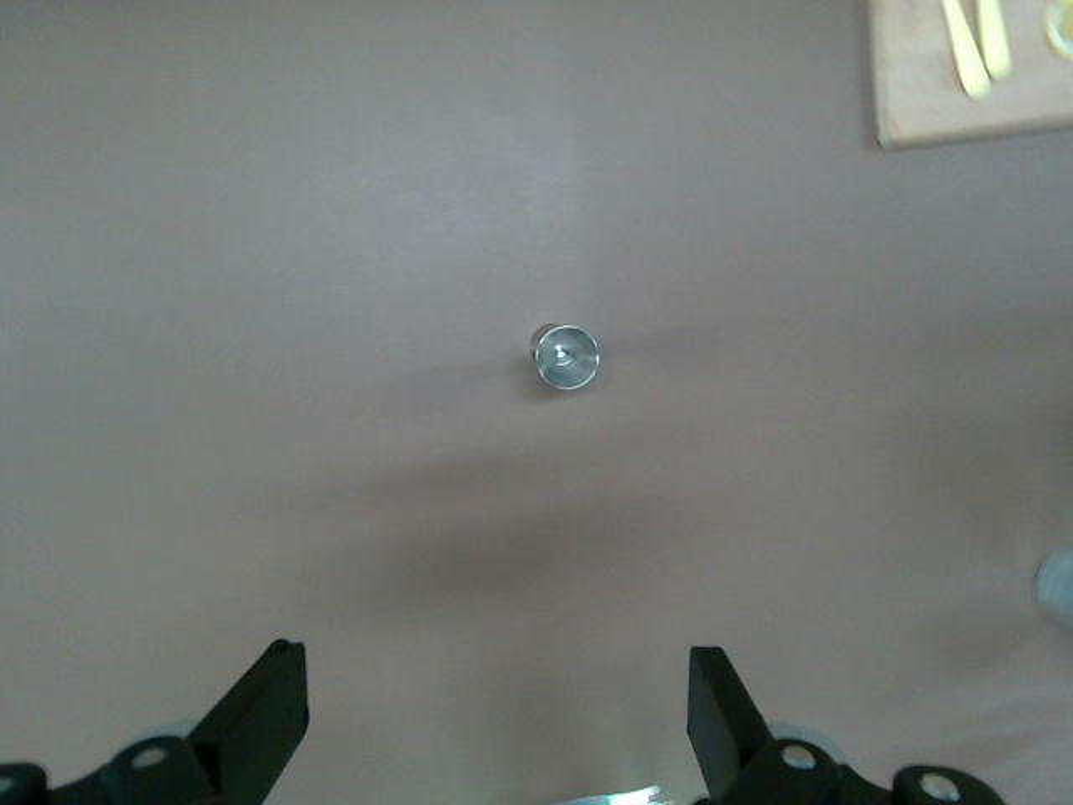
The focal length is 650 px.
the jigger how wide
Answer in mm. 62 mm, roughly.
